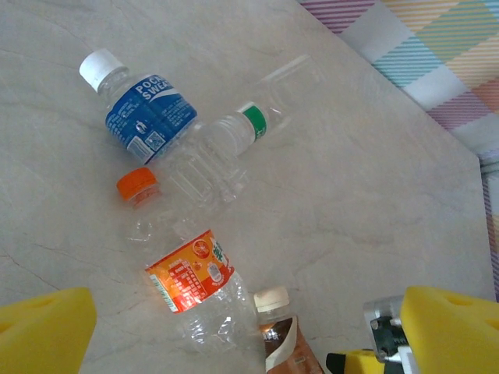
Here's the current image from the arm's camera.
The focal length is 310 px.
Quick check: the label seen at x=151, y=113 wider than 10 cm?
No.
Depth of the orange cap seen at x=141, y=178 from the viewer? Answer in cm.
24.1 cm.
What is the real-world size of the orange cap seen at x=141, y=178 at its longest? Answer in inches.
1.1 in.
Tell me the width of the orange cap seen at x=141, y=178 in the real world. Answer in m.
0.017 m.
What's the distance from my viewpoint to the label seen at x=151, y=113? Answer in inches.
9.0 in.
